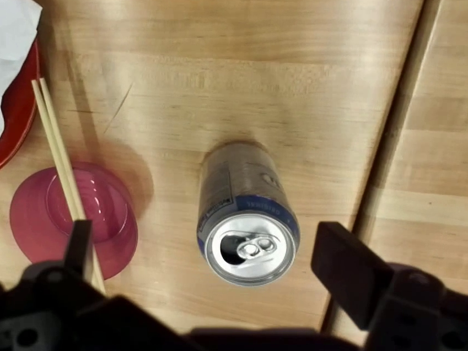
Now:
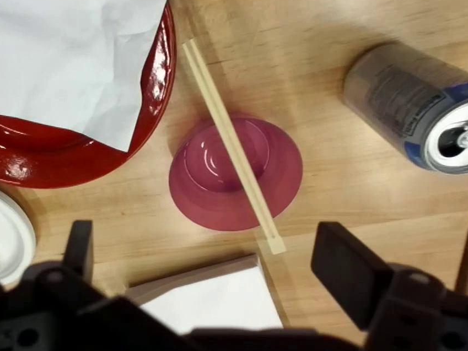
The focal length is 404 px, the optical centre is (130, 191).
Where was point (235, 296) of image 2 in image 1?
hidden
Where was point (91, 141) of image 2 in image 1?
out of view
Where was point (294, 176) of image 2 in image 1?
[134, 243]
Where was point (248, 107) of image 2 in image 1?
[112, 164]
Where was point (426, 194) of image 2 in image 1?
[274, 302]
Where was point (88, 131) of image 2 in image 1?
out of view
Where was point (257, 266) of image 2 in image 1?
hidden
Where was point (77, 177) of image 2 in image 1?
out of view
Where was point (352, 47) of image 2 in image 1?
[214, 136]
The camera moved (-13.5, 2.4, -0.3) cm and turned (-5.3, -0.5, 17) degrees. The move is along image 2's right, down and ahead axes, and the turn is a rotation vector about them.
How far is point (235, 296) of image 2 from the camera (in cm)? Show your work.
In image 1: hidden, so can't triangulate
Depth by eye ~ 45.5 cm
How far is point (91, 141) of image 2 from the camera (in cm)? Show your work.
In image 1: out of view, so can't triangulate
Depth by eye ~ 39.3 cm
